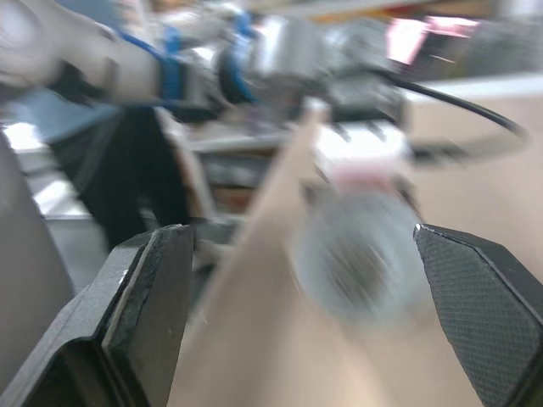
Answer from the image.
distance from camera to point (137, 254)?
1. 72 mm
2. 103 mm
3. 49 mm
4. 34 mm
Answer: 1
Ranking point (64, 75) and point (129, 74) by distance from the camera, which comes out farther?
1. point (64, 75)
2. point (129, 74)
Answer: 2
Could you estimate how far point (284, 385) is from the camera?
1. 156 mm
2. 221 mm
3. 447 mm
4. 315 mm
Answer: 2
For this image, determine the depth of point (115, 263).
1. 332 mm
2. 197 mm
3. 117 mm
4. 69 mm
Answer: 4
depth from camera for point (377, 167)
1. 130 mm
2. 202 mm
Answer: 2
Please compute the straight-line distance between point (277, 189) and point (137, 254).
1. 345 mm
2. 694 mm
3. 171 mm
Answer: 1
